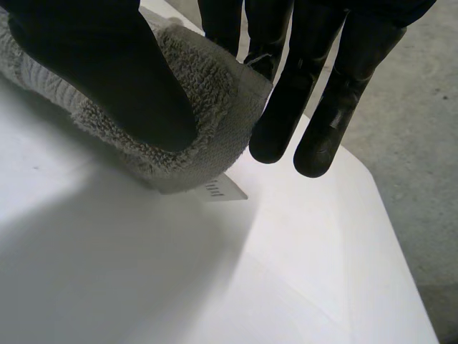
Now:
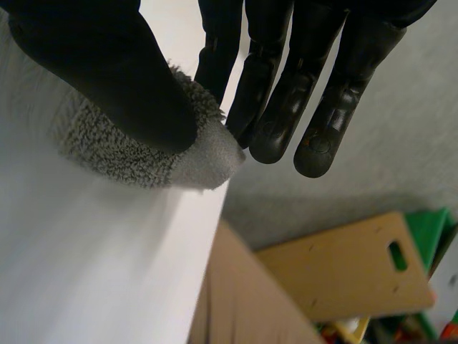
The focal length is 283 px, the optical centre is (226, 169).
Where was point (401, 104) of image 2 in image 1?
out of view
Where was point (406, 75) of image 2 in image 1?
out of view
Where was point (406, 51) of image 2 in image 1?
out of view
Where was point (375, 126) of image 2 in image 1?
out of view
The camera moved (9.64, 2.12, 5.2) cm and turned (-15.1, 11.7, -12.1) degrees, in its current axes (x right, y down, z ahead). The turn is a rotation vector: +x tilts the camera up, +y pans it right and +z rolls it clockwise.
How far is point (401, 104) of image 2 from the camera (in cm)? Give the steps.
In image 1: out of view, so can't triangulate
Estimated depth ≈ 65.3 cm
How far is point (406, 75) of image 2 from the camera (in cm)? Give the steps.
In image 1: out of view, so can't triangulate
Estimated depth ≈ 61.1 cm
